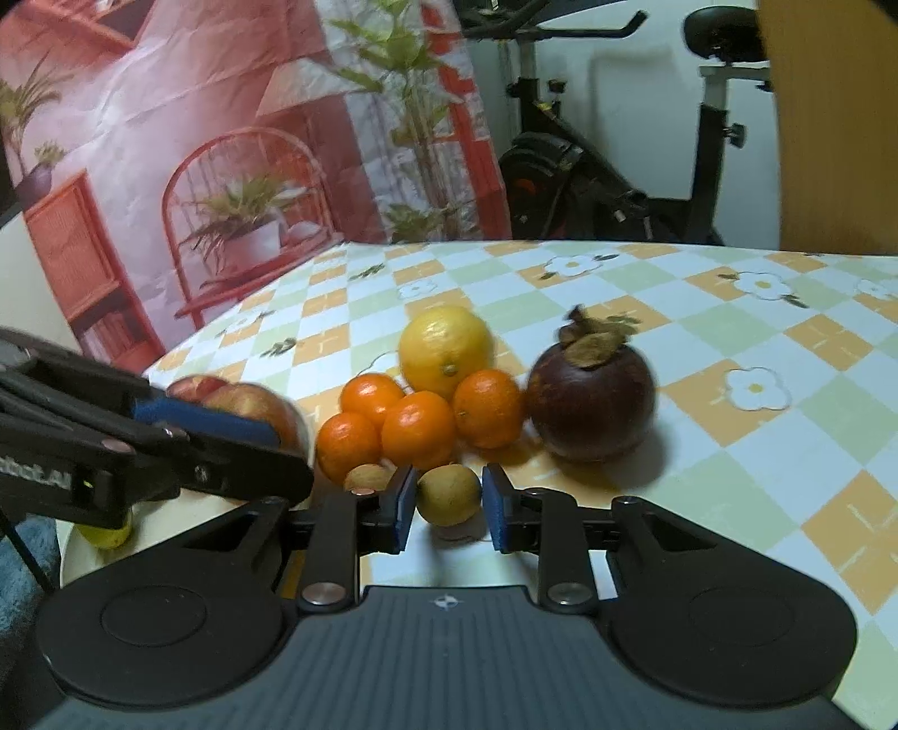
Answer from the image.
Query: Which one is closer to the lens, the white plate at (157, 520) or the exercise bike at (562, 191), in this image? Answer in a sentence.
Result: In the comparison between the white plate at (157, 520) and the exercise bike at (562, 191), the closer to the camera is the white plate.
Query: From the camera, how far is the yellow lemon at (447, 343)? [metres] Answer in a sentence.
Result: Looking through the camera, the yellow lemon at (447, 343) is about 0.211 m away.
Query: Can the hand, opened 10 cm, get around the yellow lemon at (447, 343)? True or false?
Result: True
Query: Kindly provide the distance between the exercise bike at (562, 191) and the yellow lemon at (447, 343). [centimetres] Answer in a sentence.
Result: A string stretched from the exercise bike at (562, 191) to the yellow lemon at (447, 343) would measure 105.2 cm.
